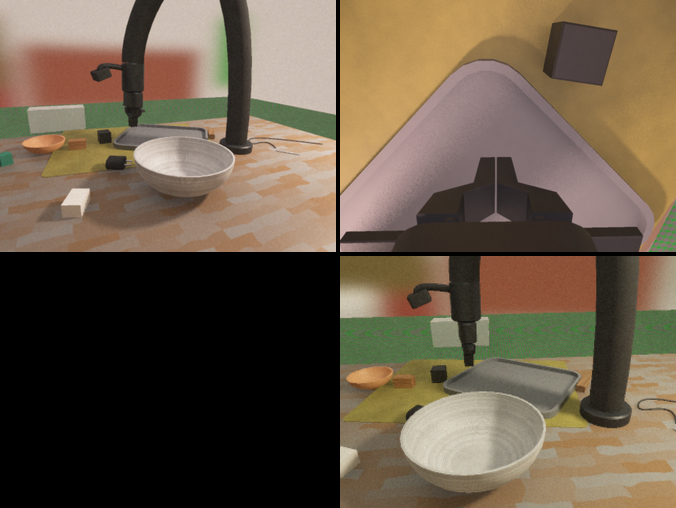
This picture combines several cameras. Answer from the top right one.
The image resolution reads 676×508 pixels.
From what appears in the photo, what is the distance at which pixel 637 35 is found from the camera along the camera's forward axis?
178 mm

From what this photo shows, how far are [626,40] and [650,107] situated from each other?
57 mm

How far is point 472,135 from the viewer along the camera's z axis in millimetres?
197

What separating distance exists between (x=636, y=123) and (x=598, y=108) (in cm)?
3.6

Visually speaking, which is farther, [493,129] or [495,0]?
[493,129]

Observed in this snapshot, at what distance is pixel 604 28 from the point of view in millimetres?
145

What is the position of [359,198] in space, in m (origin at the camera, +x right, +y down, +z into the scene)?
(-0.127, 0.061, 0.212)

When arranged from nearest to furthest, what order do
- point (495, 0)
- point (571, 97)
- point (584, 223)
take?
point (495, 0), point (571, 97), point (584, 223)

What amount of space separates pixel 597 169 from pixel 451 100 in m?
0.13

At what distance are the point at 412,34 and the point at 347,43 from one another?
0.150 feet

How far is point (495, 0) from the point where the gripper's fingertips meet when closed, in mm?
112

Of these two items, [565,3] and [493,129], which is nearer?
[565,3]

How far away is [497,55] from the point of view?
7.05 inches

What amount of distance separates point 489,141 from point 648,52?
13.6 centimetres

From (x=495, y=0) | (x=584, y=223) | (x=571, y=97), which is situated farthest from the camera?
(x=584, y=223)

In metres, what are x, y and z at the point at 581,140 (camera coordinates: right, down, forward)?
(0.056, 0.011, 0.190)

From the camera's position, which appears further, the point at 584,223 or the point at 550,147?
the point at 584,223

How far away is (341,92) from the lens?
18.4 centimetres

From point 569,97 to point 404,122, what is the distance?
0.13 metres

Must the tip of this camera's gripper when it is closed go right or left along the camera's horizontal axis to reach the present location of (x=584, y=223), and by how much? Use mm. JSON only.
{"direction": "right", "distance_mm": 78}

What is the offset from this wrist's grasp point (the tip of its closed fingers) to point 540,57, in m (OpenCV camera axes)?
(0.031, -0.077, 0.028)

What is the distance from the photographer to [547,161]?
8.16 inches

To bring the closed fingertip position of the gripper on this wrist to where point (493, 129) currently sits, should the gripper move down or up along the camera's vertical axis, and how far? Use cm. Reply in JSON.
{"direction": "up", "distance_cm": 2.5}

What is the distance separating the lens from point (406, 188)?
8.30 inches

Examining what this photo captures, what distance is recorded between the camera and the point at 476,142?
199mm

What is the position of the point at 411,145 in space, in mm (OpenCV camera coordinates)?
(-76, 16, 198)

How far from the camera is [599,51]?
0.15 meters
